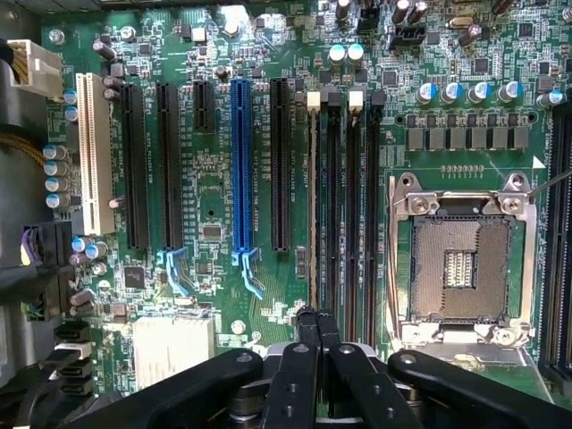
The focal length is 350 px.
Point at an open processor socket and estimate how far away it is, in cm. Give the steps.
Pixel: (463, 269)
Endpoints: (461, 343), (463, 191)
Apparent size = √((463 - 461)² + (343 - 191)²) = 152 px
True size ≈ 8.1 cm
Distance = focal length × true size / apparent size = 350 × 8.1 / 152 = 18.7 cm
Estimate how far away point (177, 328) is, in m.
0.194
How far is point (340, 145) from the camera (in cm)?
18.5
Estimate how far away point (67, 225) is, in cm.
20.1
